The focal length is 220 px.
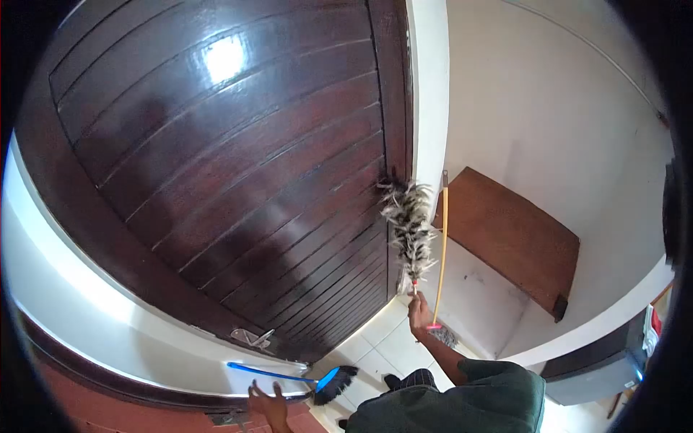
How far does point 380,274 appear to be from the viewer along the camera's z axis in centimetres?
111.6

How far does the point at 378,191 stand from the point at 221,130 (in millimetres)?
505

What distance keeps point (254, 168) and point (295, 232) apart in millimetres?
222

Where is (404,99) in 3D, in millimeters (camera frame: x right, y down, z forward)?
(174, -329, 551)

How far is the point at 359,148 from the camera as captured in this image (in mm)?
562

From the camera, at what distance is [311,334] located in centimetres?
100.0

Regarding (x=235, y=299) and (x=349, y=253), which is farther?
(x=349, y=253)

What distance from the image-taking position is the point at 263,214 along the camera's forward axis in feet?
1.569

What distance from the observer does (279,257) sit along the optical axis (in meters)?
0.577

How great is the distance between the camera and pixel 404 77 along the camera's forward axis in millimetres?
501

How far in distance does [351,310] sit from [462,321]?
881 mm

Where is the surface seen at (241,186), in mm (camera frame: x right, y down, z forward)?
(-196, -56, 396)

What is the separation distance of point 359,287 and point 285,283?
0.481 metres

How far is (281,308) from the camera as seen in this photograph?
0.710 m

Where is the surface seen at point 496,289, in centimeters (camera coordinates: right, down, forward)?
(120.3, 58.3, 135.7)

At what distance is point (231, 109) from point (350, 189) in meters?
0.390

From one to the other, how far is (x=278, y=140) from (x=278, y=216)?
184 millimetres

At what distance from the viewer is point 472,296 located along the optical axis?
1389 millimetres

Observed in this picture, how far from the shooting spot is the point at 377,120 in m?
0.540
